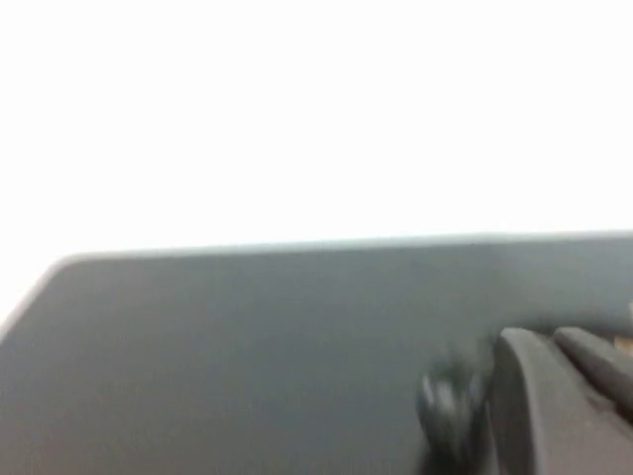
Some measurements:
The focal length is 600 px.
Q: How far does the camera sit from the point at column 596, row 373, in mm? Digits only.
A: 93
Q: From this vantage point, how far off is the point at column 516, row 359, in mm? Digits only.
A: 99
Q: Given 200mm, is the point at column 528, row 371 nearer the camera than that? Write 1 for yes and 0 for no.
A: 1
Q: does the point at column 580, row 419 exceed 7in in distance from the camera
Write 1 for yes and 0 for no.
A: 0
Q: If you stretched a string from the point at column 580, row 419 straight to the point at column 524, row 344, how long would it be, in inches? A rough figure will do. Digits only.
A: 1
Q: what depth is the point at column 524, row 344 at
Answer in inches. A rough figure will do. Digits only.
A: 4
